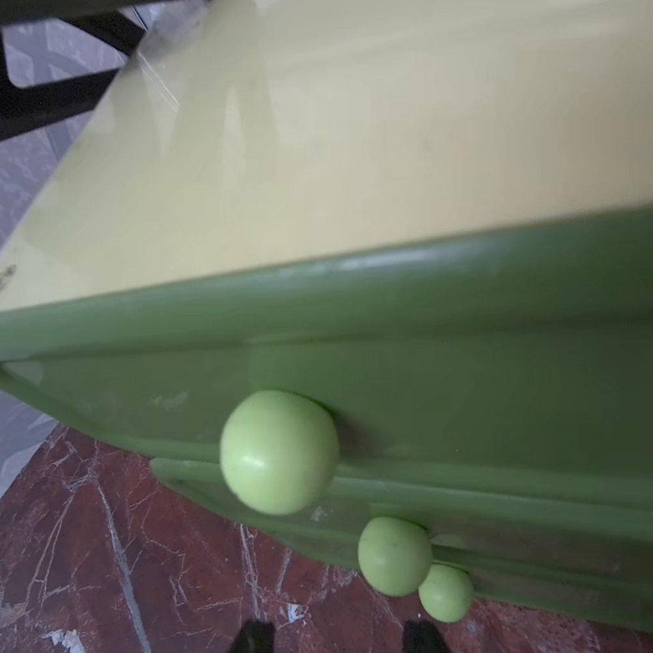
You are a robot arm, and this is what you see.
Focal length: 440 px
(1) Give the two-axis move, ignoring depth, that centers the gripper on the round light-green knob at (278, 443). In millimeters, please. Answer in a sentence.
Solution: The planar move that aligns the end effector with the round light-green knob at (278, 443) is 11 mm to the left and 44 mm up.
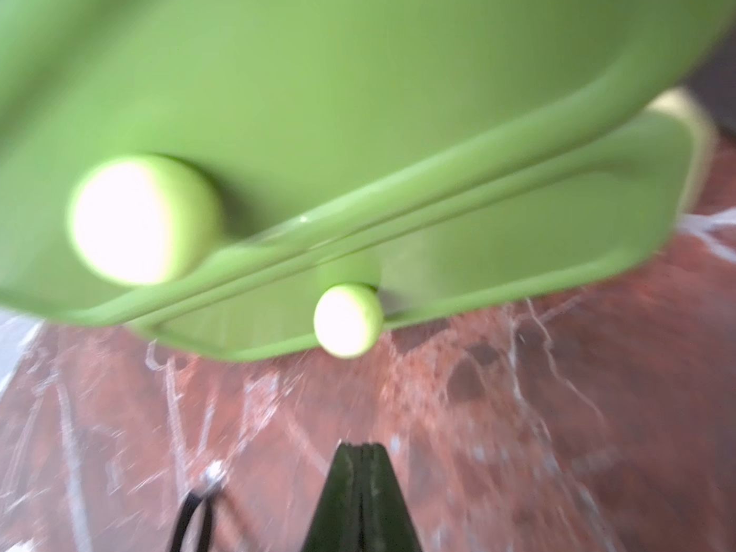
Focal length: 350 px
(2) Give the two-axis move, ignoring depth, that centers the gripper on the pale green knob at (347, 312). In millimeters, please. Answer in a sentence.
Solution: The planar move that aligns the end effector with the pale green knob at (347, 312) is 5 mm to the left and 20 mm up.
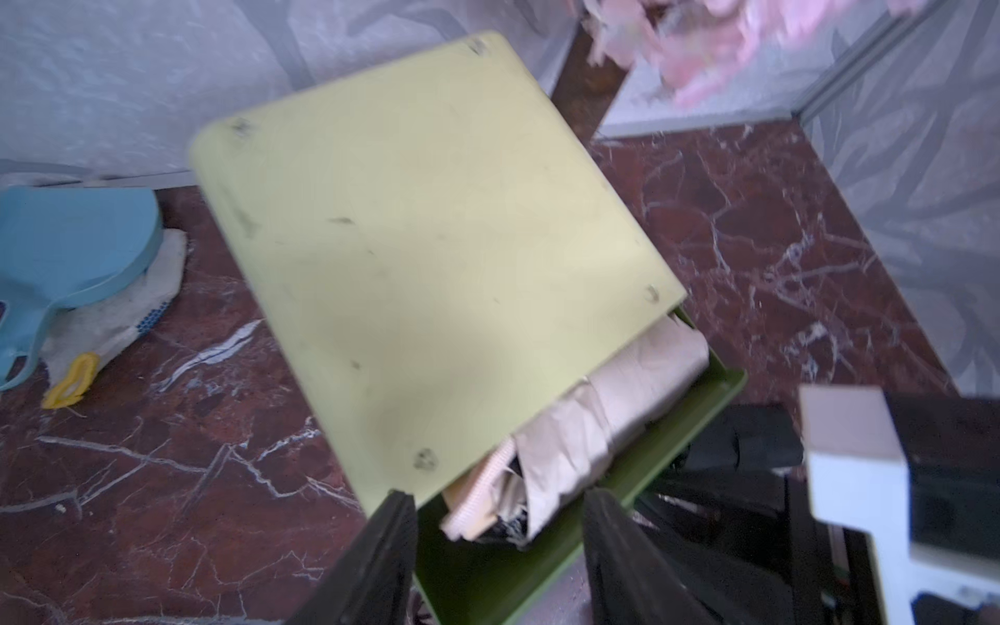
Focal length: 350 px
(3) Give the two-axis move, ignoring depth, that centers the gripper on the green drawer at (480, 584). In millimeters, please. Answer in a sentence.
Solution: The planar move that aligns the end effector with the green drawer is 8 mm to the left and 95 mm down.
